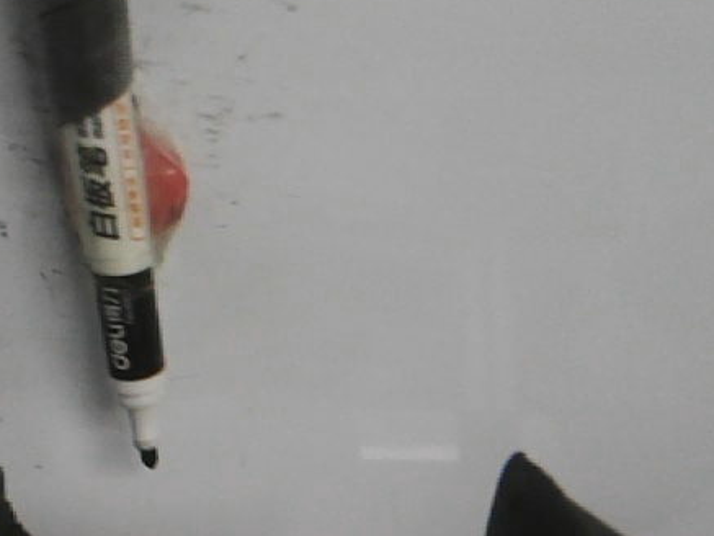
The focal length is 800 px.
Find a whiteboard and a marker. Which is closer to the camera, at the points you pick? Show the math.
Whiteboard: pixel (481, 234), depth ≈ 22.8 cm
Marker: pixel (85, 28), depth ≈ 16.7 cm
Depths: 16.7 < 22.8
Closer: marker
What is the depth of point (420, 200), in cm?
22.2
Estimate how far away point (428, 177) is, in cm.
22.0
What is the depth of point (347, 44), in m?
0.203
